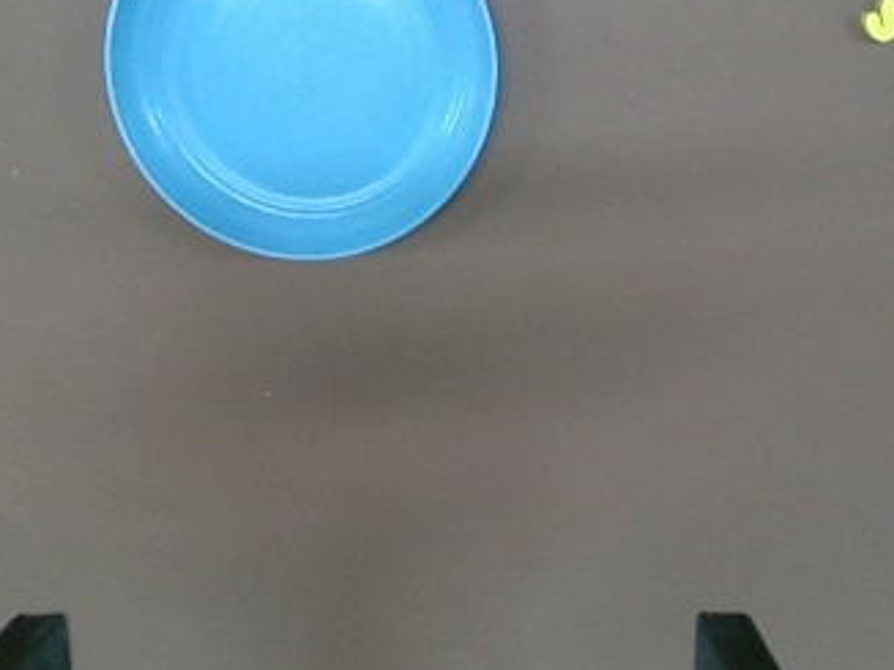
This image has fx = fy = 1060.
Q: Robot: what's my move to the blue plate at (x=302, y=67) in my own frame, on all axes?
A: Left: 0.069 metres, then up: 0.116 metres, then forward: 0.398 metres
